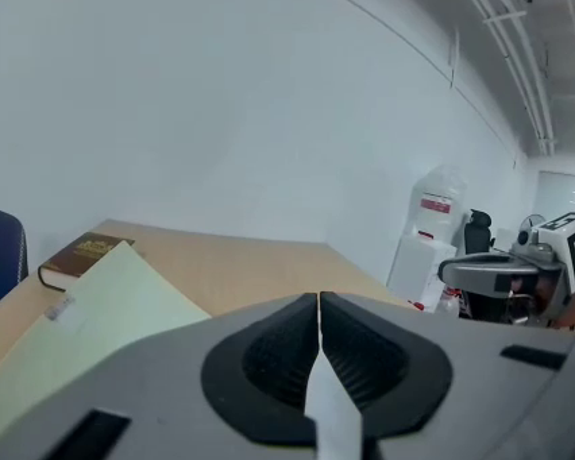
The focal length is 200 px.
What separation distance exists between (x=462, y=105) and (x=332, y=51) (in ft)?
4.524

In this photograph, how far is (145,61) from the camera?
1.782ft

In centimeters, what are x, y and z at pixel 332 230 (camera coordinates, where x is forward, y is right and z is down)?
(106.0, 23.7, 0.4)

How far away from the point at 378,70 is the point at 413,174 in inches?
27.83

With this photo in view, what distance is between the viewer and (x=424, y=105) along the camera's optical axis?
1016 mm

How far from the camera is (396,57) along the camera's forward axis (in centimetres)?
83.9

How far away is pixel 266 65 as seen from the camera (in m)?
0.688

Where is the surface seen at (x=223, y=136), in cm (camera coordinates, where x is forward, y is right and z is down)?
(74.8, -26.6, -36.3)

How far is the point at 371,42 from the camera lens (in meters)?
0.767

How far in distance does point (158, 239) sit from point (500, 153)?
340.5cm

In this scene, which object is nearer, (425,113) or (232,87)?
(232,87)

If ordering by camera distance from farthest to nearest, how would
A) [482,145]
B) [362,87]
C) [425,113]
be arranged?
1. [482,145]
2. [425,113]
3. [362,87]

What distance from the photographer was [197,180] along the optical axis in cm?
77.5

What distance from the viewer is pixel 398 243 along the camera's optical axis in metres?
1.286

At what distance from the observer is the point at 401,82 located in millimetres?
907

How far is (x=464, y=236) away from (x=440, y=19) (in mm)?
1968

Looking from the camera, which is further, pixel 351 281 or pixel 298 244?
pixel 298 244

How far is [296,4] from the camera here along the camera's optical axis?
1.975ft

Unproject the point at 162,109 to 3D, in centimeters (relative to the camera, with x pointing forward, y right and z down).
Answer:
(63.9, -49.6, -43.3)

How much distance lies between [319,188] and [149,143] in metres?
0.759

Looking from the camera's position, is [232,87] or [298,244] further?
[298,244]

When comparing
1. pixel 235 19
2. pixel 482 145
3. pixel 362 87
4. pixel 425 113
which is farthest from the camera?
pixel 482 145

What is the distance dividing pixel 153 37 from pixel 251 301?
1.013m
